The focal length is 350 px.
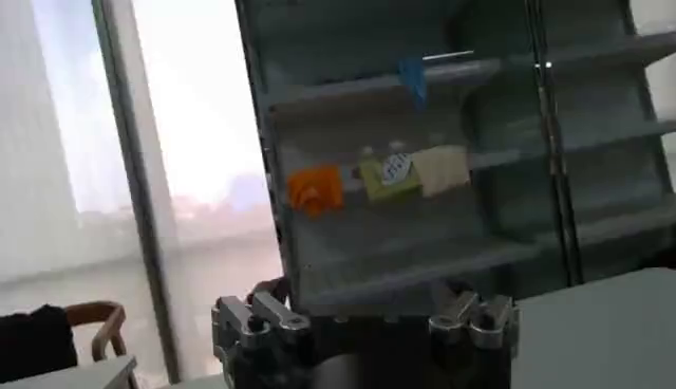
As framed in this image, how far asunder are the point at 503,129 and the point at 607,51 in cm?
47.1

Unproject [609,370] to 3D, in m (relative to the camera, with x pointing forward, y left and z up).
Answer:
(0.453, -0.355, -0.225)

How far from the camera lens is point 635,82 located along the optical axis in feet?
5.375

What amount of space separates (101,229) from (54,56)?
0.856 m

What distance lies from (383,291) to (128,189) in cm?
132.9

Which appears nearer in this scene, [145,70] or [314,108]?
[314,108]

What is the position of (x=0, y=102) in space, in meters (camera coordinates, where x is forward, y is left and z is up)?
(1.635, 1.594, 0.456)

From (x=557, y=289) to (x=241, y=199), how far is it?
139.2 cm

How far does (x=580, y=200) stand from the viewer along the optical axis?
5.396 ft

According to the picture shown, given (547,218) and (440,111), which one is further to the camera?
(440,111)

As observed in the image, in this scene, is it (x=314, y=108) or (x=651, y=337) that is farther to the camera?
(x=314, y=108)

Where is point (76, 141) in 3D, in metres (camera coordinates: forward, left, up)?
(1.669, 1.269, 0.279)

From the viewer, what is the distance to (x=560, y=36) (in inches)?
62.72

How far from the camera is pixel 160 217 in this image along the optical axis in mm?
1699

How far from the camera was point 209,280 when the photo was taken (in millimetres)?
1720

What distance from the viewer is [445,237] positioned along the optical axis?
160.7 cm

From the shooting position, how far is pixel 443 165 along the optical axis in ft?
4.019

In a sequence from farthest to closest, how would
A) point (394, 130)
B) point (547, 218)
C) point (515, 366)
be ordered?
point (394, 130), point (547, 218), point (515, 366)

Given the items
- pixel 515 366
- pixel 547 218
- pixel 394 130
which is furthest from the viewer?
pixel 394 130

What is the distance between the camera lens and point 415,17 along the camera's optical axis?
61.51 inches

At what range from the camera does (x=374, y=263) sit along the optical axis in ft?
4.660

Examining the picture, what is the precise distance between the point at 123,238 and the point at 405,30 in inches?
66.06

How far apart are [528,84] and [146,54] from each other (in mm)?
1683
